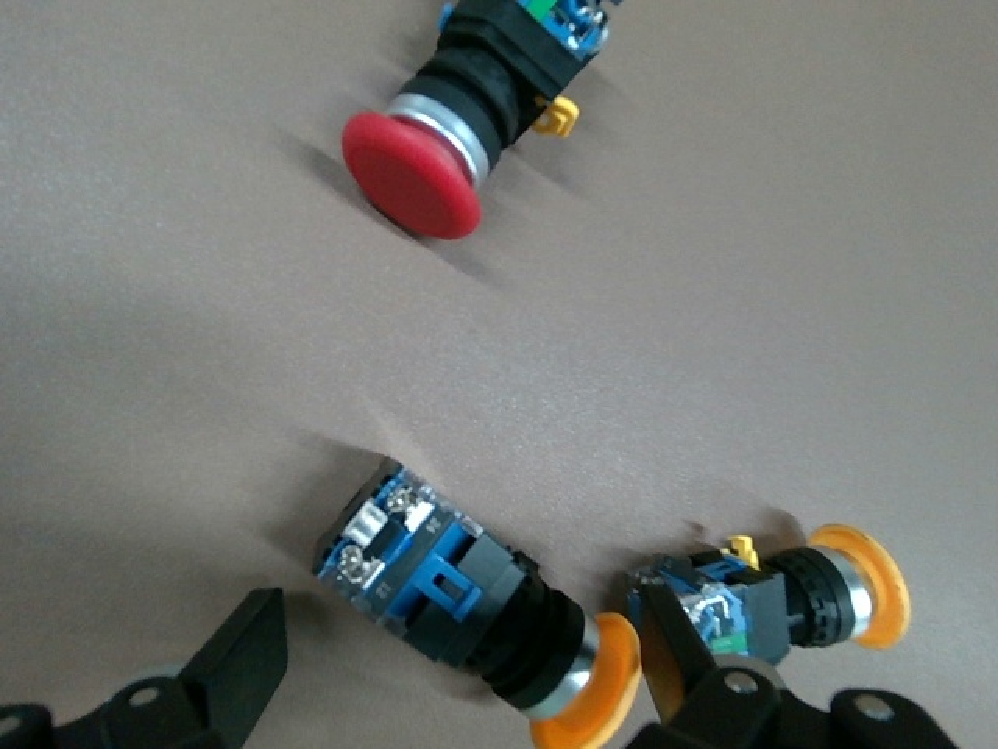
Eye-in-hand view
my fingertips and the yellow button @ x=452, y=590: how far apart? Looks like 3.4 centimeters.
